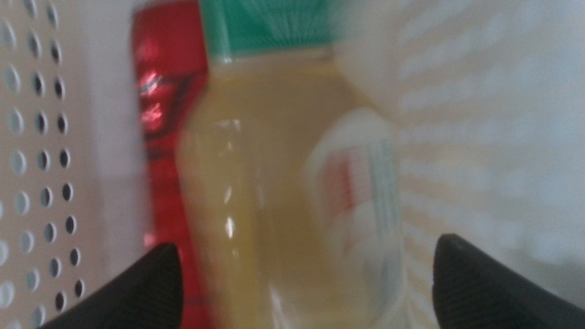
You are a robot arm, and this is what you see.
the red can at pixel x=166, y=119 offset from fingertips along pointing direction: 3.8in
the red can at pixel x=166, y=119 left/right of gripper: left
